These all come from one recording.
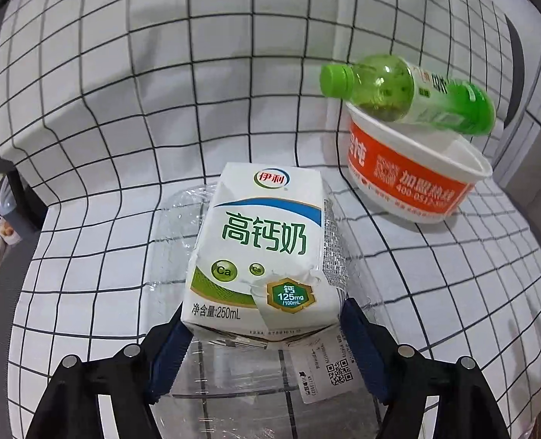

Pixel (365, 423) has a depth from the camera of 84 millimeters.
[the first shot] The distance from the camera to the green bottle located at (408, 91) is 145 millimeters.
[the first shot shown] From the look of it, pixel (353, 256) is 163 millimeters from the camera.
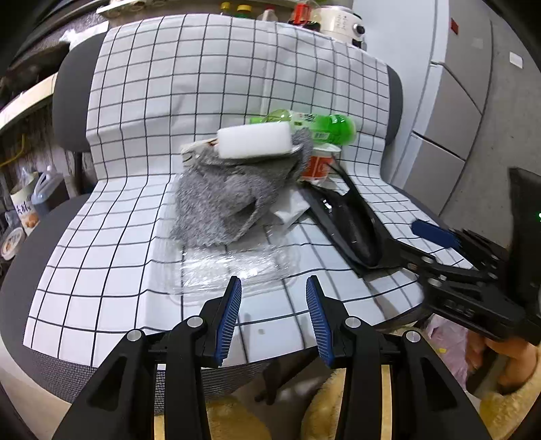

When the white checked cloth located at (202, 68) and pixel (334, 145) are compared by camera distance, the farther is pixel (334, 145).
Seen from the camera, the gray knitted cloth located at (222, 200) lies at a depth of 179 millimeters.
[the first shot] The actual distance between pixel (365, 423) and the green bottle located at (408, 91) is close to 227 millimeters.
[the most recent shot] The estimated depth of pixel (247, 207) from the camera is 204 millimeters.
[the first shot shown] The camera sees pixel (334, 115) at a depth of 220 millimeters.
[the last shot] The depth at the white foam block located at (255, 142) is 177 millimeters.
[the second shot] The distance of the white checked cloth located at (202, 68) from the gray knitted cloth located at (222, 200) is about 281 millimeters.
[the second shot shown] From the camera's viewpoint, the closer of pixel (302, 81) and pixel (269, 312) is pixel (269, 312).
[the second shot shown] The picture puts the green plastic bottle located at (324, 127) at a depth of 349 millimeters.
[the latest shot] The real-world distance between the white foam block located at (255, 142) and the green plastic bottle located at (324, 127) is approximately 234 millimeters.
